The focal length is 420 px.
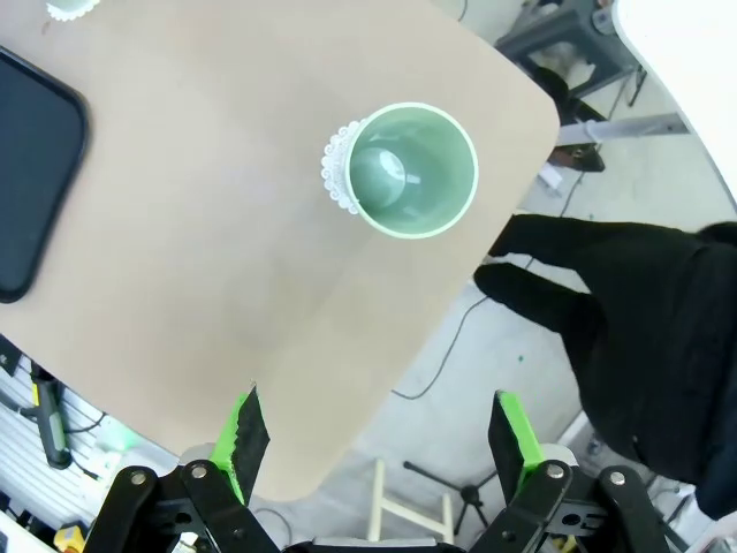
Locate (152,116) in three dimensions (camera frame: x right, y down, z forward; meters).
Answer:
(-0.225, -0.172, 0.360)

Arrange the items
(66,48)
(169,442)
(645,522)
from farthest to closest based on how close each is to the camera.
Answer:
(169,442), (66,48), (645,522)

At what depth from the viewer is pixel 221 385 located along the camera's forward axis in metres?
0.436

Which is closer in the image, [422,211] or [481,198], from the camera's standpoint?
[422,211]

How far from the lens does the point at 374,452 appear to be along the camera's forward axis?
4.925 feet

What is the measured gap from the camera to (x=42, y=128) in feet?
1.095

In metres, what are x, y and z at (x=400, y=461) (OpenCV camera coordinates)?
(0.101, 0.679, 1.527)

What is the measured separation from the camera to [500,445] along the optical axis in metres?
0.121

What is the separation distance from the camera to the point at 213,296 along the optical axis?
41.2 centimetres

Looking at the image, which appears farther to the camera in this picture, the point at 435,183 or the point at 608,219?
the point at 608,219

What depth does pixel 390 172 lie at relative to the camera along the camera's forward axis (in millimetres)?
407

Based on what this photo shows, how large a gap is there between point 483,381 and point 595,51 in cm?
118.2

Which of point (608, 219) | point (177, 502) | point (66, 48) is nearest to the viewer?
point (177, 502)

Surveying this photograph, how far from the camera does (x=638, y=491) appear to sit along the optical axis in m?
0.077

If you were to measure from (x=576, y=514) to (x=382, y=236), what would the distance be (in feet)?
1.169

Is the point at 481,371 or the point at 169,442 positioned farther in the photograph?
the point at 481,371

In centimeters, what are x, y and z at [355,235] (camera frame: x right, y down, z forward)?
(-1.9, -5.1, 41.9)

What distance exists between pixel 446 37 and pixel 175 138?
29.8 centimetres

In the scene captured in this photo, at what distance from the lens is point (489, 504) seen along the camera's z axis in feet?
5.450

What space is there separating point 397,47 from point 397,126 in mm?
131

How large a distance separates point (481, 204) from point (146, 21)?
0.416 meters

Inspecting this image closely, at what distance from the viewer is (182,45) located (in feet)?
1.135

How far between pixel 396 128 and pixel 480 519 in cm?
182.8
